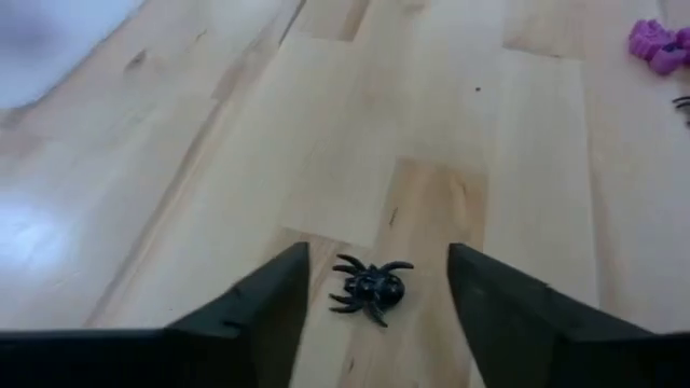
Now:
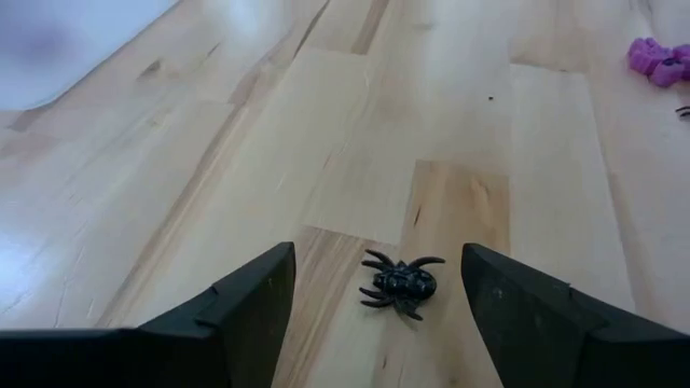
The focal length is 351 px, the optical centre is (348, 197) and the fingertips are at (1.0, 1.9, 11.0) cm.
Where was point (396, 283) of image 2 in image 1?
[368, 287]
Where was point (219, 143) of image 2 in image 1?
[202, 141]
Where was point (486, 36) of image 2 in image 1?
[480, 17]
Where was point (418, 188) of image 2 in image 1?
[396, 187]
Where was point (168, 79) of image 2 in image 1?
[153, 71]
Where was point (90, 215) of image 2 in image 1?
[79, 215]
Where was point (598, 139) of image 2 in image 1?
[586, 134]
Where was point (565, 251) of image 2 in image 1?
[537, 254]
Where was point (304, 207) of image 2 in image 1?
[282, 208]
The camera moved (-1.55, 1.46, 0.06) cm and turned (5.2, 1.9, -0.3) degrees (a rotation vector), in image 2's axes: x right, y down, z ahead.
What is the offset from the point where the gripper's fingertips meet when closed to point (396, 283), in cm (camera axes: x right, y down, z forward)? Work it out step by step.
Same point in image 1: (368, 287)
Lens distortion: small
Corrected for the turn = (368, 287) rotated by (-5.2, -1.9, 0.3) degrees = (356, 322)
Disparity in x = 356 - 396 = -40 px
Pixels from centre = 356 - 348 = 8 px
Depth = (focal length × move right - pixels from centre × move ahead) / disparity = (351 × (-1.55) - 8 × 0.06) / (-40) = (-544.05 - 0.48) / (-40) = -544.53 / (-40) = 13.6 cm
Right of the camera = (x - centre x) × depth / focal length = (396 - 348) × 13.6 / 351 = 1.9 cm
Down from the camera = (y - centre y) × depth / focal length = (283 - 197) × 13.6 / 351 = 3.3 cm
Offset = (right, down, depth) - fingertips = (1.9, 3.3, 13.6) - (1.0, 1.9, 11.0) = (0.9, 1.4, 2.6) cm
Between the fingers? no
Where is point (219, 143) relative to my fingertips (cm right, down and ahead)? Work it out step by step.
Same point in image 1: (202, 141)
Lens distortion: small
Corrected for the turn = (202, 141) rotated by (-5.2, -1.9, 0.3) degrees = (190, 172)
Disparity in x = 190 - 219 = -29 px
Pixels from centre = 190 - 348 = -158 px
Depth = (focal length × move right - pixels from centre × move ahead) / disparity = (351 × (-1.55) - (-158) × 0.06) / (-29) = (-544.05 - (-9.48)) / (-29) = -534.57 / (-29) = 18.4 cm
Right of the camera = (x - centre x) × depth / focal length = (219 - 348) × 18.4 / 351 = -6.8 cm
Down from the camera = (y - centre y) × depth / focal length = (143 - 197) × 18.4 / 351 = -2.8 cm
Offset = (right, down, depth) - fingertips = (-6.8, -2.8, 18.4) - (1.0, 1.9, 11.0) = (-7.8, -4.7, 7.4) cm
Between the fingers? no
